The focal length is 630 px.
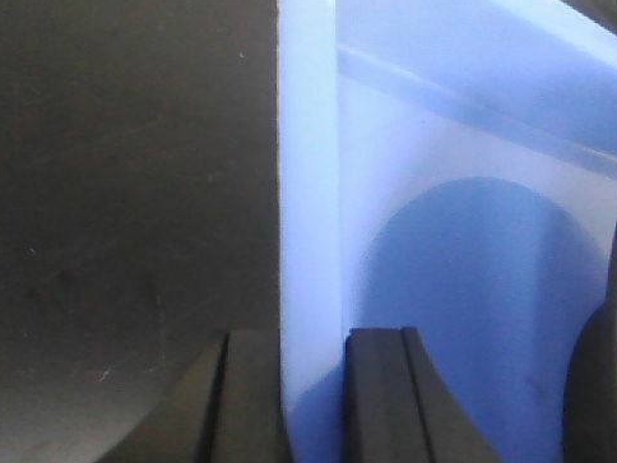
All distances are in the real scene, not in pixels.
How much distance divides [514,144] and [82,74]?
304 mm

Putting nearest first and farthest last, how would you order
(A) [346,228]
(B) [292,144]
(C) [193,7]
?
(B) [292,144] → (A) [346,228] → (C) [193,7]

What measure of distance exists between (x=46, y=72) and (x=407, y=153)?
0.297 m

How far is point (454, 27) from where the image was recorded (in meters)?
0.170

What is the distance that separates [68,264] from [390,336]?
319mm

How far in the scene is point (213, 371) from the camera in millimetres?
94

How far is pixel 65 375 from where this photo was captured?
0.371 m

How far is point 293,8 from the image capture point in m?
0.129

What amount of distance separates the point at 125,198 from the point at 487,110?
0.274 meters

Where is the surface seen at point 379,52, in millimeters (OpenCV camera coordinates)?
(20, -50, 174)

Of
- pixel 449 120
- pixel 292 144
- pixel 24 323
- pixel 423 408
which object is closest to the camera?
pixel 423 408

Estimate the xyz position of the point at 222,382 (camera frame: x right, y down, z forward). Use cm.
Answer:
(-1.2, 2.2, 9.2)

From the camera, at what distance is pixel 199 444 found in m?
0.076

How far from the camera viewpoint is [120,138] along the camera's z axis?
0.418m

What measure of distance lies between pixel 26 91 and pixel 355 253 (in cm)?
29.8

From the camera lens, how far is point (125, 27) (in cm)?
43.9

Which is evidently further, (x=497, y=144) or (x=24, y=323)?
(x=24, y=323)

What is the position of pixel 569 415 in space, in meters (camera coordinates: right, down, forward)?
(0.076, 0.054, 0.186)

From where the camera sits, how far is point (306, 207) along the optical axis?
0.388 feet

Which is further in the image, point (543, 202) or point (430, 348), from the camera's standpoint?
point (543, 202)

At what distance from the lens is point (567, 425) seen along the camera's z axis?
0.184 meters
